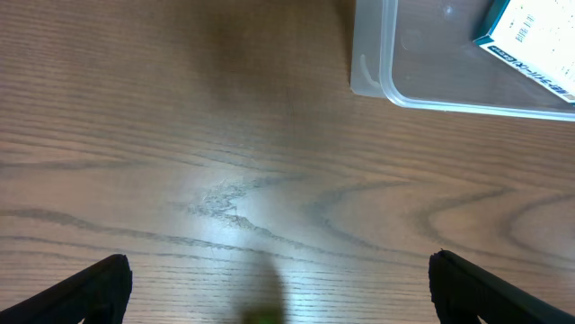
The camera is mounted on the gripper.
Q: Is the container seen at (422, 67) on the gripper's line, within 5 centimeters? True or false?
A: False
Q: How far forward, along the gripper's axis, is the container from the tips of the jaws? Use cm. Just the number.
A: 21.0
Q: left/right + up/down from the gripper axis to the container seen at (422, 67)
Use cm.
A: right by 12.3, up by 3.3
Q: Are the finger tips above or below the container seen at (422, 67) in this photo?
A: Below
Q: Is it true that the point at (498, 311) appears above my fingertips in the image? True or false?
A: False
